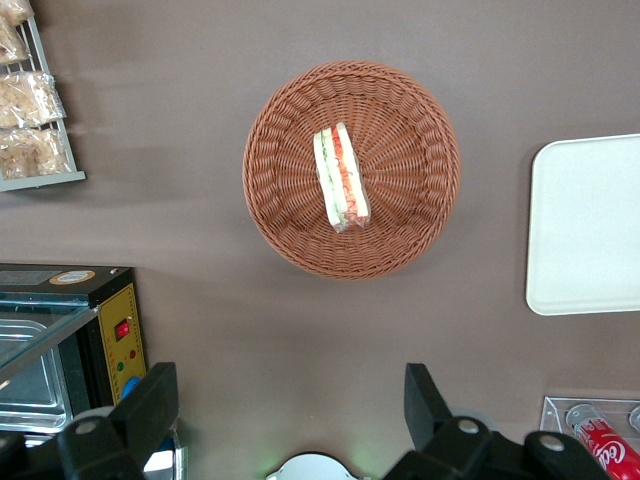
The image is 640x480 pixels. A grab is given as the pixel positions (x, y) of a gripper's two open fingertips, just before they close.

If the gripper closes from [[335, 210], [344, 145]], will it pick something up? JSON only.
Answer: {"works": false, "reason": "finger_hits_object"}

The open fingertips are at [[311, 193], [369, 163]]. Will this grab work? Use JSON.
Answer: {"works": true}

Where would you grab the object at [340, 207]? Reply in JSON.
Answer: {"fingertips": [[313, 186], [366, 166]]}

